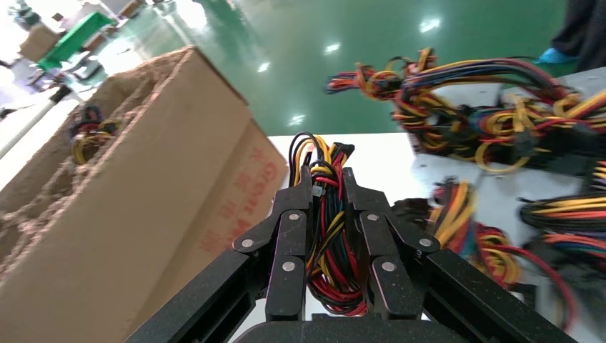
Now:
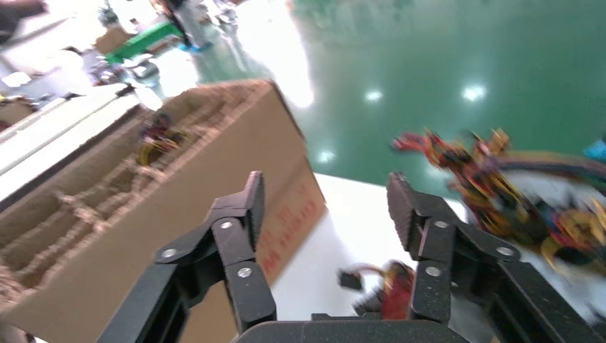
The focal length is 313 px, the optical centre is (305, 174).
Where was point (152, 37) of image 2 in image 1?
[83, 32]
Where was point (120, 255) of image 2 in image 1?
[67, 257]
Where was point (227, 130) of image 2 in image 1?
[151, 107]
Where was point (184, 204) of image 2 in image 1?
[125, 192]
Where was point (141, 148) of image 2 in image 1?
[74, 146]
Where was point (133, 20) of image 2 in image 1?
[56, 16]
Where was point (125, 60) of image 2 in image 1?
[62, 63]
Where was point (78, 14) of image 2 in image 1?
out of view
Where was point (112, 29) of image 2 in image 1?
[35, 31]
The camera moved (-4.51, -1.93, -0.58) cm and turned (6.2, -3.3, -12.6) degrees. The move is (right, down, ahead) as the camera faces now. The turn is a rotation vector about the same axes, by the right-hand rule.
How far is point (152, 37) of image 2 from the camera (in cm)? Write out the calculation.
Same point in image 1: (83, 32)
Lens distortion: small
Corrected for the turn = (83, 32) rotated by (-6.2, 3.3, 12.6) degrees = (148, 36)
Shift in x = 148 − 152 = -4 px, too small to triangulate
Depth by eye ≈ 568.9 cm
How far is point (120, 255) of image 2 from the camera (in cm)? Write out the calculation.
Same point in image 1: (67, 257)
Lens distortion: small
Corrected for the turn = (67, 257) rotated by (-6.2, 3.3, 12.6) degrees = (73, 238)
Shift in x = 73 − 120 = -47 px
Pixels from centre = 73 − 305 = -232 px
Depth = (focal length × move right − pixels from centre × move ahead) / shift = (313 × (-4.51) − (-232) × (-0.58)) / (-47) = (-1411.63 − 134.56) / (-47) = -1546.19 / (-47) = 32.9 cm
